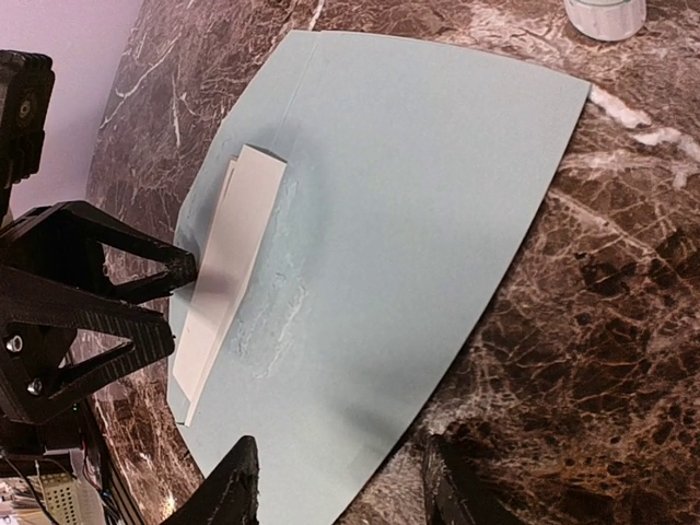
3D dist the spot at pixel (210, 125) to the spot at pixel (316, 186)	10.6 cm
depth reading for the spot at pixel (339, 54)	13.2 cm
est. distance the spot at pixel (339, 54) to the spot at pixel (51, 132)	54.1 cm
sensor-to-spot at pixel (316, 186) distance	13.1 cm
closer one (the spot at pixel (498, 303), the spot at pixel (51, 132))	the spot at pixel (498, 303)
the spot at pixel (216, 50) depth (from camera)	20.8 cm
the spot at pixel (31, 196) z distance from camera	42.9 cm
the spot at pixel (210, 125) camera depth	19.7 cm
